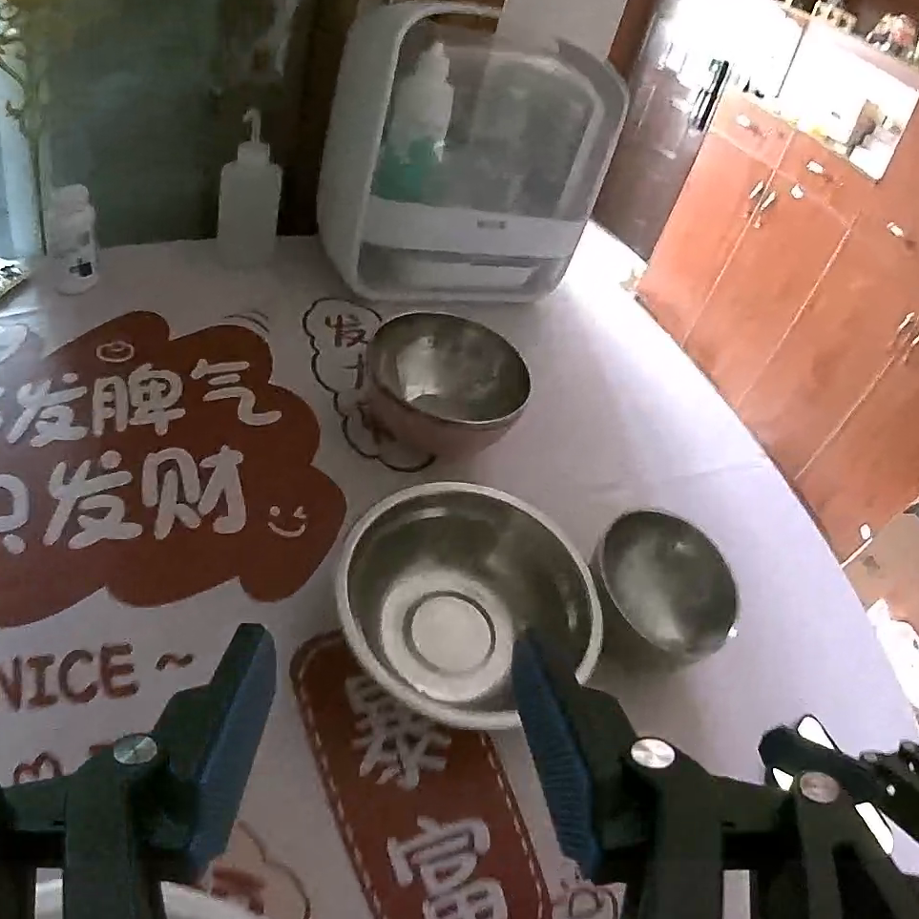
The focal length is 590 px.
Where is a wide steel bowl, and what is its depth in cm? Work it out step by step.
Position in the image: (446, 385)
Opposite edges: (365, 353), (520, 414)
Apparent size = sqrt((520 - 365)^2 + (414 - 353)^2) = 167 px
Real size: about 11.8 cm
Depth = focal length * real size / apparent size = 590 * 11.8 / 167 = 41.7 cm
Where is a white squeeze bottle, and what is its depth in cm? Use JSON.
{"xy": [249, 182], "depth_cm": 49.8}
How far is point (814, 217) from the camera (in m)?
1.334
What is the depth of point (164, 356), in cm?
45.5
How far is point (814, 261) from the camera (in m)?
1.383
